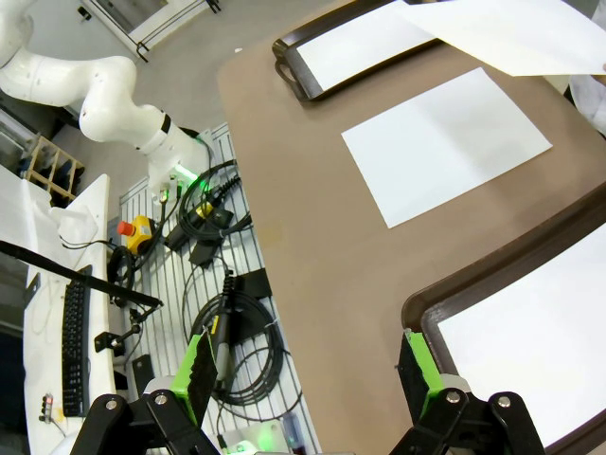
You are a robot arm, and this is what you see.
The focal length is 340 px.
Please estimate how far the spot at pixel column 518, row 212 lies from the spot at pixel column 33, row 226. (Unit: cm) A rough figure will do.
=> Best guess: 113 centimetres.
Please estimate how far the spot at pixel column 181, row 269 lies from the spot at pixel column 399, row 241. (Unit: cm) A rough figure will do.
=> Best guess: 57 centimetres.
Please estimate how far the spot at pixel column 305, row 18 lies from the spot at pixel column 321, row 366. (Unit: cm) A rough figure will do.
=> Best guess: 86 centimetres.
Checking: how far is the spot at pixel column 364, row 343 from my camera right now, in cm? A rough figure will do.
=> Close to 44 centimetres.
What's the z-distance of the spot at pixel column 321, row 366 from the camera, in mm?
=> It's roughly 447 millimetres from the lens.
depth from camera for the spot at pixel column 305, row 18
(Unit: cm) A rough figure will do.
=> Close to 81 centimetres.
